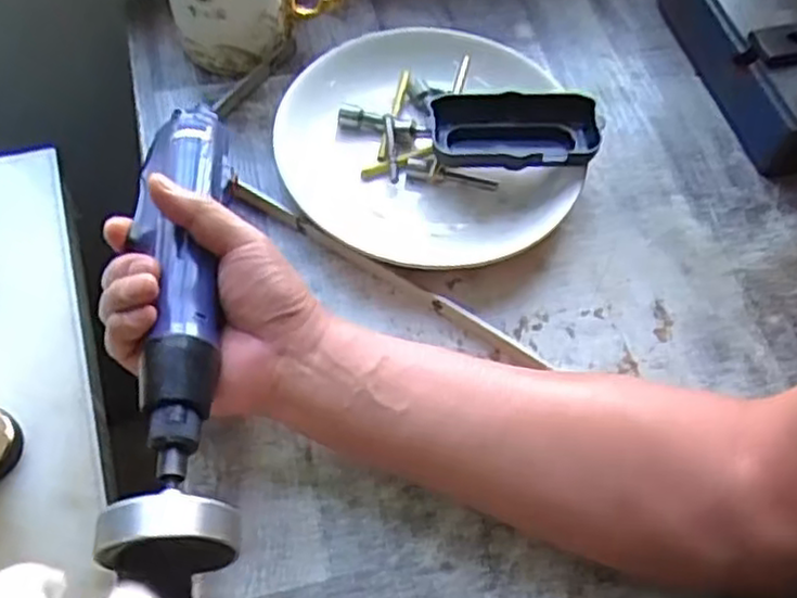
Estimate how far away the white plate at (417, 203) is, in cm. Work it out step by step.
Opposite edges: (275, 164), (585, 166)
True size ≈ 20.9 cm
Apparent size = √((585 − 275)² + (166 − 164)²) = 310 px
Focal length ≈ 760 px
Depth = focal length × true size ÷ apparent size = 760 × 20.9 ÷ 310 = 51.2 cm
